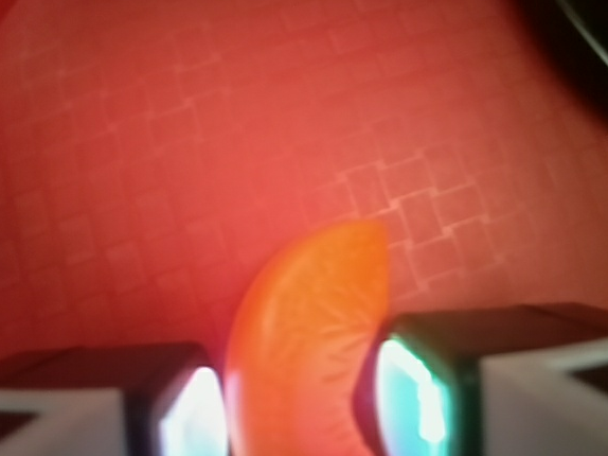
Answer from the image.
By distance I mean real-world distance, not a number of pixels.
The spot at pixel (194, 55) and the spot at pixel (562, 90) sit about 9.0 centimetres from each other.
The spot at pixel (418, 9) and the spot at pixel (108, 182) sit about 8.2 centimetres from each other.
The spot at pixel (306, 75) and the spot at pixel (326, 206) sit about 3.0 centimetres from each other.
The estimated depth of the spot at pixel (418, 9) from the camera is 8.3 centimetres.
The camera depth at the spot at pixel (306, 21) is 8.0 centimetres.
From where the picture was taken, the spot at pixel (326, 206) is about 7.4 centimetres away.
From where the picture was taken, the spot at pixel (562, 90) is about 8.3 centimetres away.
